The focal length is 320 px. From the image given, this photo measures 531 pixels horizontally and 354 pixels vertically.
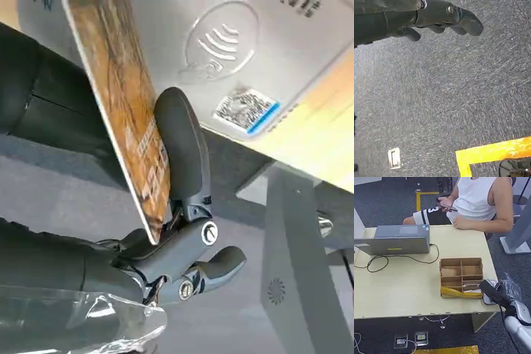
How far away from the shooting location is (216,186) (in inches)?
60.38

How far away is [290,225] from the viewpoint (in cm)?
125.6

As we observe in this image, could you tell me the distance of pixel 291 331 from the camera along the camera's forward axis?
1.052 metres

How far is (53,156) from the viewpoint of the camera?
143.5 centimetres

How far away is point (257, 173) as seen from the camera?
144.1cm

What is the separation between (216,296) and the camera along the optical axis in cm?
262.8

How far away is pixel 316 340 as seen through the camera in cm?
99.2

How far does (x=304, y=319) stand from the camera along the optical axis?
3.354 feet
